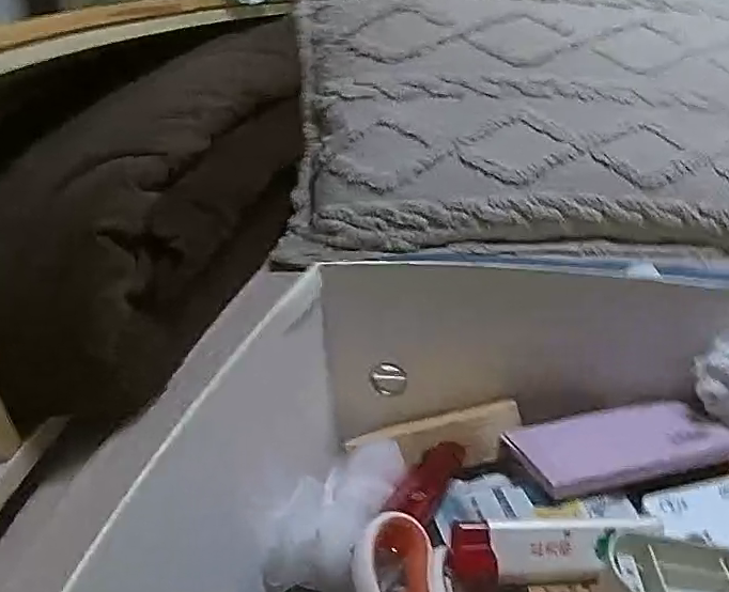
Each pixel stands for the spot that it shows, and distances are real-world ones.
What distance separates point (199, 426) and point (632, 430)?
0.183 m

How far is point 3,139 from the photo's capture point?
578mm

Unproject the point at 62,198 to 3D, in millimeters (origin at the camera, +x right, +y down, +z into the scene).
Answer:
(-206, -77, 418)

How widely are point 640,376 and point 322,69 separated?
0.549 m

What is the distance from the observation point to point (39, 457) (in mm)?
419

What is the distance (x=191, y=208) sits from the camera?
0.506m

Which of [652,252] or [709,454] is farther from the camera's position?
[652,252]

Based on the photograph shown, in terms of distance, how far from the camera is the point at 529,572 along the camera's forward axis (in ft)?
0.674

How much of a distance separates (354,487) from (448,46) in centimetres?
56.4

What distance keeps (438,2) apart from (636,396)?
0.570 metres

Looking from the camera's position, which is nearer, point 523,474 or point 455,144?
point 523,474

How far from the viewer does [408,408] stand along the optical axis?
1.132 ft

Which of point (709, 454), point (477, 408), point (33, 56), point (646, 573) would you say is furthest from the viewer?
point (33, 56)

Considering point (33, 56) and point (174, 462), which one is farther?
point (33, 56)

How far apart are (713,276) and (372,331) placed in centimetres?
35.5

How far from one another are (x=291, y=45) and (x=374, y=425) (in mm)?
553

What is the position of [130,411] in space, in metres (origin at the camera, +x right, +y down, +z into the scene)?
(-0.173, 0.076, 0.458)

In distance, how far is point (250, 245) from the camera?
0.647 m

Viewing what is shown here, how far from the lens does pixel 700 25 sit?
67.2 cm

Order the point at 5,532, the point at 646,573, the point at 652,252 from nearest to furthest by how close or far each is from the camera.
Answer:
the point at 646,573 → the point at 5,532 → the point at 652,252

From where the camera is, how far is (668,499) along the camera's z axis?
0.232 m

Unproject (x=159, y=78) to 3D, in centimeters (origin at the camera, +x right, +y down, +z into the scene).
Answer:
(-19.1, -20.9, 57.0)

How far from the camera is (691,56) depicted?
66.0 cm
